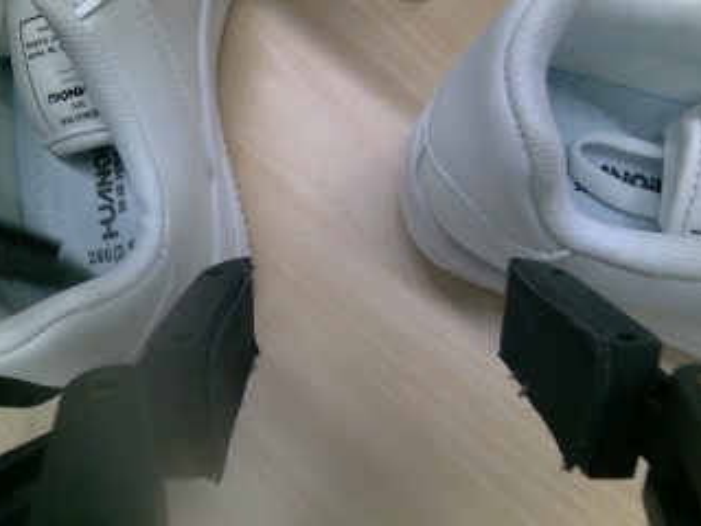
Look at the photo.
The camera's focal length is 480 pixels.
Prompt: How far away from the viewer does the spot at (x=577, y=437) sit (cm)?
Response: Its depth is about 7.6 cm.

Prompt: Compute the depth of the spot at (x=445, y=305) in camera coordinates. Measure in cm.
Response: Roughly 19.8 cm.

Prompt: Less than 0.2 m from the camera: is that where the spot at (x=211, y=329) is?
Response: Yes

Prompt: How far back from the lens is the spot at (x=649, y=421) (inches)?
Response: 2.8 in.

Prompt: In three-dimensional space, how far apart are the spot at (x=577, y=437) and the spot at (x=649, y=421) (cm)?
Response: roughly 1.0 cm

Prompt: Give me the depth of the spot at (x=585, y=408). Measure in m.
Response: Close to 0.073 m.

